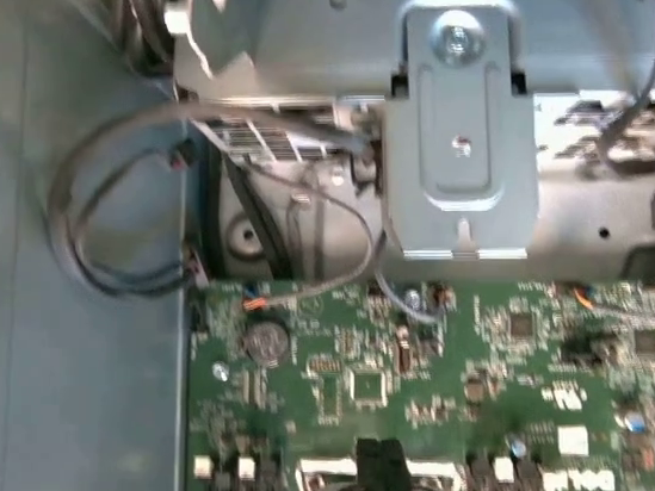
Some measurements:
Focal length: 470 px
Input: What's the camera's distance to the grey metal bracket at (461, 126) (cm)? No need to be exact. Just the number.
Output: 15
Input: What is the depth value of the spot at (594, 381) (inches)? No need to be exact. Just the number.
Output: 9
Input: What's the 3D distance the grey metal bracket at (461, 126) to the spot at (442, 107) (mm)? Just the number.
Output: 9
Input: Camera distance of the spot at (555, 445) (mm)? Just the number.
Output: 222
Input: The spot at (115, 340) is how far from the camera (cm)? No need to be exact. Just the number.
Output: 17
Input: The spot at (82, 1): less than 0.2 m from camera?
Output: Yes.
